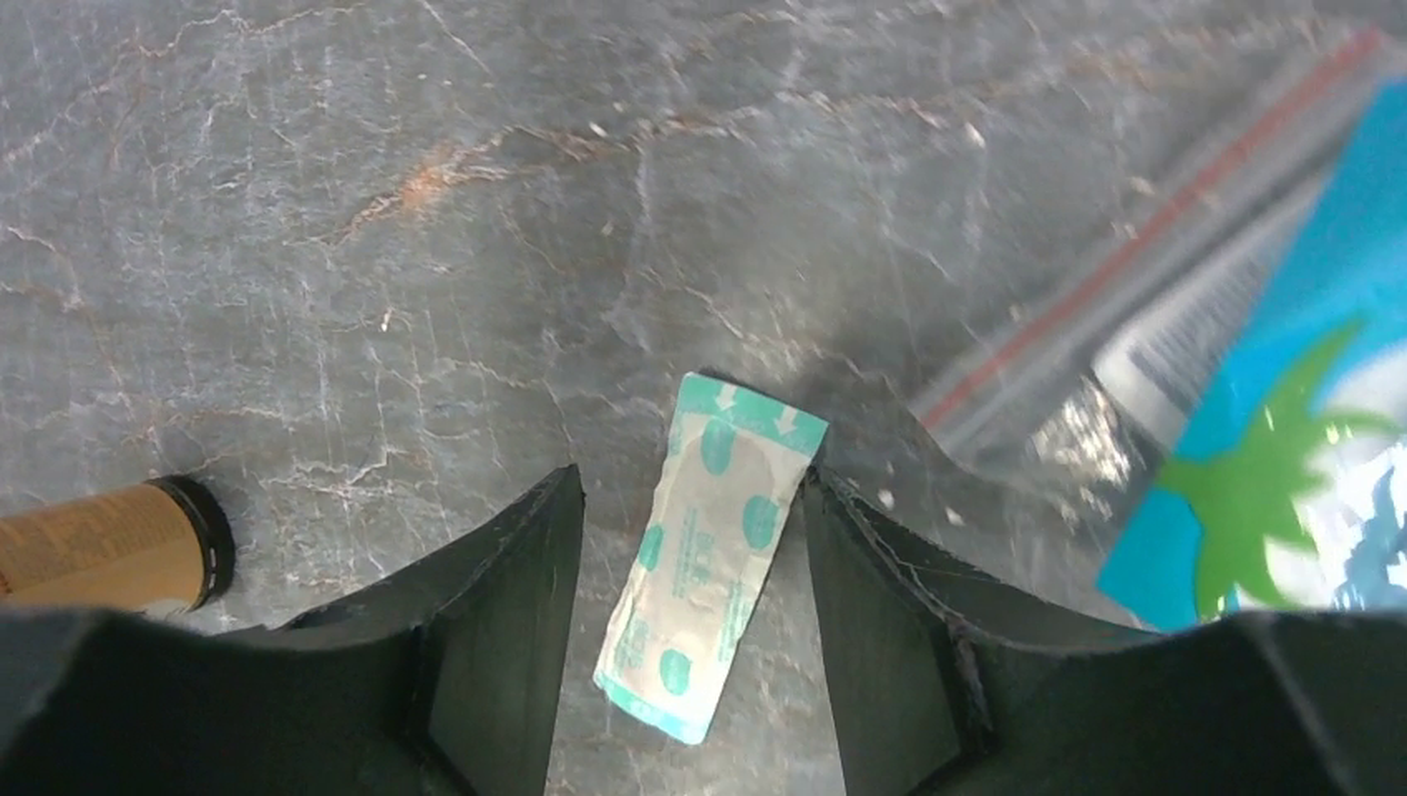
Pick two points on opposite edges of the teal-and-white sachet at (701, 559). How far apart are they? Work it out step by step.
Physical span ≈ 2.9 cm
Endpoints: (645, 537), (762, 584)
Apparent span = √((762 − 645)² + (584 − 537)²) = 126 px
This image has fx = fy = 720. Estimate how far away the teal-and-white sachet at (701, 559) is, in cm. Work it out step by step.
Depth = focal length × physical span ÷ apparent span = 720 × 2.9 ÷ 126 = 16.6 cm
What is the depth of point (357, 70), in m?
0.183
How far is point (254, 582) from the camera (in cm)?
22.8
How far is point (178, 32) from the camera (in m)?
0.205
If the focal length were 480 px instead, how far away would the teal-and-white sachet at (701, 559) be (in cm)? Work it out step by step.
Depth = focal length × physical span ÷ apparent span = 480 × 2.9 ÷ 126 = 11.0 cm
